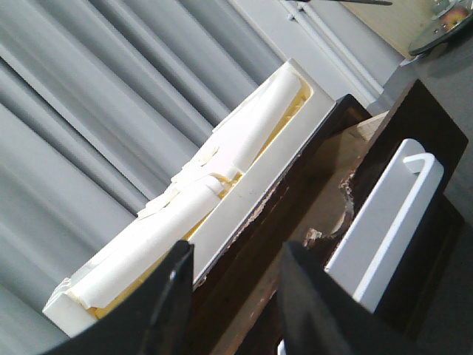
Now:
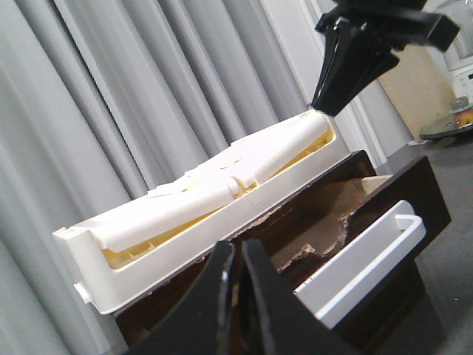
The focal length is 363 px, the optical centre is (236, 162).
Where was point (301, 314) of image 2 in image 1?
on the gripper
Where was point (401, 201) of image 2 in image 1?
[405, 140]
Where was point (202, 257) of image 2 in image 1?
[203, 277]
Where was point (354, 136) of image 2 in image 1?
[342, 76]
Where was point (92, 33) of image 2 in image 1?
[39, 64]
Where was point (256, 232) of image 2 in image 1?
[257, 227]
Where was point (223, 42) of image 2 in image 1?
[177, 26]
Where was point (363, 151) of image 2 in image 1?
[349, 96]
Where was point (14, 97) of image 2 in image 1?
out of view
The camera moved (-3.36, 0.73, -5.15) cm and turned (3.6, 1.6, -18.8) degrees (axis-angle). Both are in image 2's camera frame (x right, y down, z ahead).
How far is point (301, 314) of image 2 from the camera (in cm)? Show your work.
Same point in image 1: it moves with the camera, so can't triangulate
Depth by eye ~ 7.3 cm
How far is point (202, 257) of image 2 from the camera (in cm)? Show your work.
Same point in image 1: (203, 277)
Lens distortion: small
With the camera's turn undone = (203, 277) rotated by (-3.6, -1.6, 18.8) degrees = (152, 284)
Parallax in x = 152 - 202 = -50 px
Pixels from centre = 152 - 236 = -84 px
Depth = (focal length * move right - pixels from centre * move ahead) / parallax = (363 * (-3.36) - (-84) * (-5.15)) / (-50) = (-1219.68 - 432.6) / (-50) = -1652.28 / (-50) = 33.0 cm
